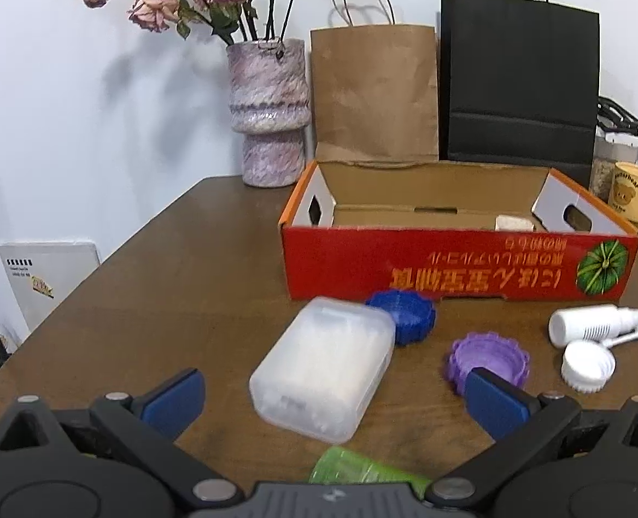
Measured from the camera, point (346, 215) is 21.0 inches away.
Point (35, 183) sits 33.8 inches from the camera.
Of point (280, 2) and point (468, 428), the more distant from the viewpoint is point (280, 2).
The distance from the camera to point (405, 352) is 11.3 inches.
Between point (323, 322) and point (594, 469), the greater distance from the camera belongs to point (323, 322).
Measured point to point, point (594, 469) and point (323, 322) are 8.1 inches apart.
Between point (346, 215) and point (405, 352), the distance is 10.9 inches.
